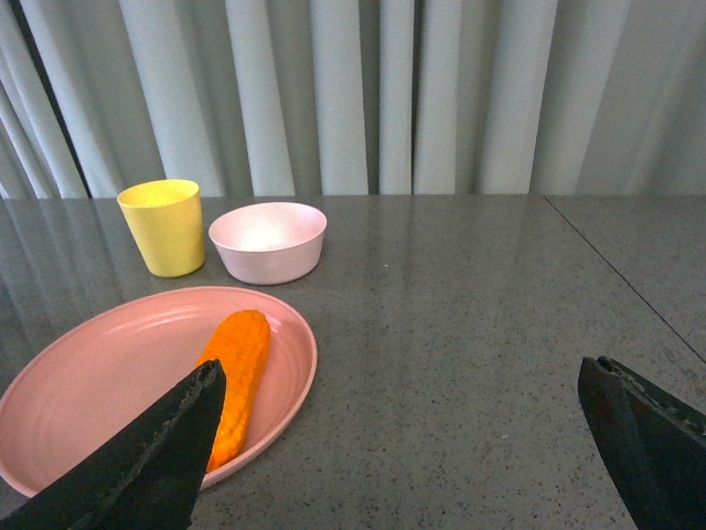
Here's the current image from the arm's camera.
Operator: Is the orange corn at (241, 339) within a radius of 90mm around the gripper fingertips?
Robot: No.
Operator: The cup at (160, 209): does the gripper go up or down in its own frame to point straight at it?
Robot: down
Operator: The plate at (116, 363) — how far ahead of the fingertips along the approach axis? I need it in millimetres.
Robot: 176
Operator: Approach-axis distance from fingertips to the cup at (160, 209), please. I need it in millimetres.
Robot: 300
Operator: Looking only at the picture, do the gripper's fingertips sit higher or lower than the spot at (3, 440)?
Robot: Higher.
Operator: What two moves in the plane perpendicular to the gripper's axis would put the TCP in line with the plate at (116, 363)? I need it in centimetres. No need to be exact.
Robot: 19 to the left, then 16 down
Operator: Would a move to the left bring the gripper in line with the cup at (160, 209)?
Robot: Yes.
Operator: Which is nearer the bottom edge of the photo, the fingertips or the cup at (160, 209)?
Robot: The fingertips.
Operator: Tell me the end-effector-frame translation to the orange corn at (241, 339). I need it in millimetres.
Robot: 87 to the left, then 125 down, then 165 forward
